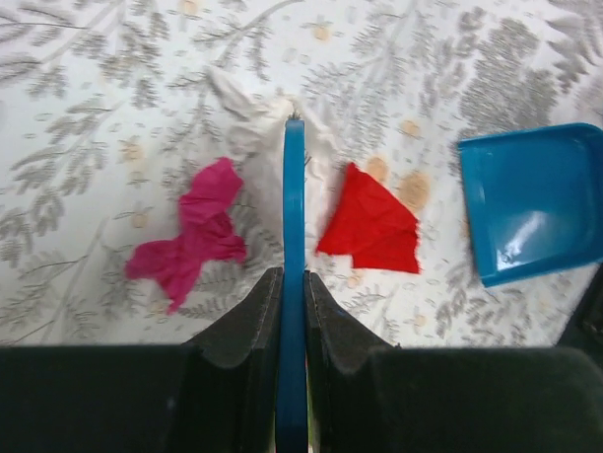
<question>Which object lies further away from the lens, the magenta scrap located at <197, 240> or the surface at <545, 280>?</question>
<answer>The surface at <545, 280> is deeper.</answer>
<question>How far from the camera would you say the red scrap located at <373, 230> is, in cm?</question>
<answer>Looks like 28.2 cm.</answer>
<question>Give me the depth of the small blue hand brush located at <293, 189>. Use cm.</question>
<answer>Somewhere near 13.1 cm.</answer>
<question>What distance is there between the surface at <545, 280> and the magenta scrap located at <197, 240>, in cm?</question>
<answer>Best guess: 34.2 cm.</answer>
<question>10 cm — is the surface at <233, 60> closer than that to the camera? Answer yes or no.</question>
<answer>no</answer>
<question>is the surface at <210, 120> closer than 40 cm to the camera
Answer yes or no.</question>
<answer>yes</answer>
